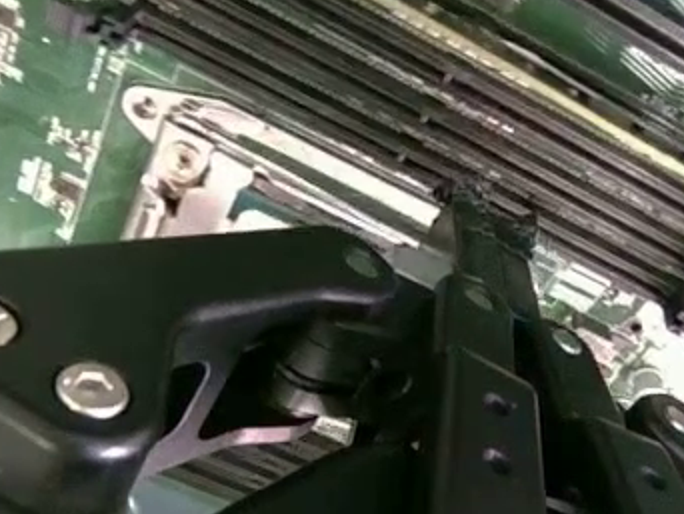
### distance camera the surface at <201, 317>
It's about 8.9 centimeters away.

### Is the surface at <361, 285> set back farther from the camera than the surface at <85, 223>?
No

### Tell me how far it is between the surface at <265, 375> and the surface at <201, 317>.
The distance is about 2.2 centimeters.

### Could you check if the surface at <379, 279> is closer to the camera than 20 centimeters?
Yes

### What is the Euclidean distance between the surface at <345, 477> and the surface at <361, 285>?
3.3 centimeters

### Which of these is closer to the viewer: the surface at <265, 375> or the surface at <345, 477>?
That would be the surface at <345, 477>.

